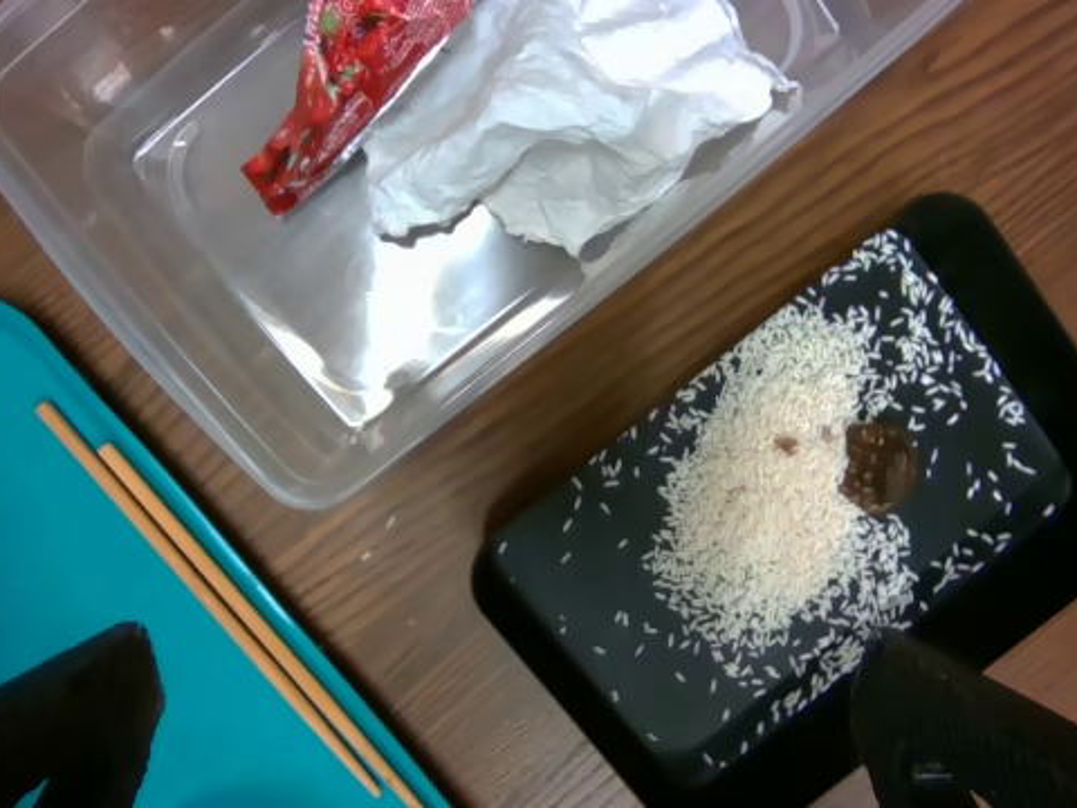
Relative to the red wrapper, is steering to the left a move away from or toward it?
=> toward
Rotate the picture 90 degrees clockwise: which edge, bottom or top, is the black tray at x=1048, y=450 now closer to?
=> bottom
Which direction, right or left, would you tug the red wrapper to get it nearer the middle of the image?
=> right
